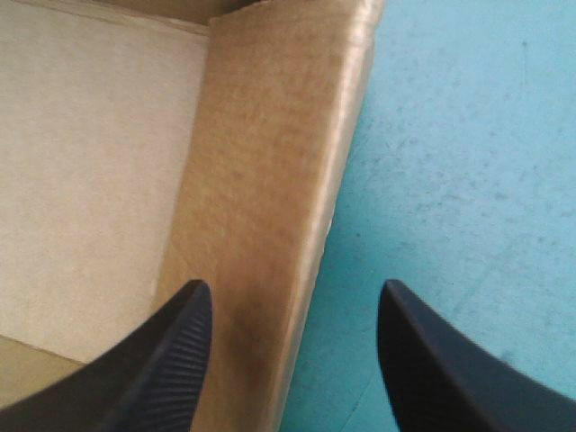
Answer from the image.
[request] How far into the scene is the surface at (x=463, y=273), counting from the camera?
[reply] 0.210 metres
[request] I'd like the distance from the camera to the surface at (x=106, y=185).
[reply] 0.223 metres
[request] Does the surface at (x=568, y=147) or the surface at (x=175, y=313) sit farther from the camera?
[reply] the surface at (x=568, y=147)
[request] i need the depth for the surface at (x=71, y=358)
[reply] 0.224 metres
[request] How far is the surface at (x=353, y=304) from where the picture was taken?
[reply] 0.216 metres
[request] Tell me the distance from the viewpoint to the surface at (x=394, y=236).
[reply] 0.213 metres
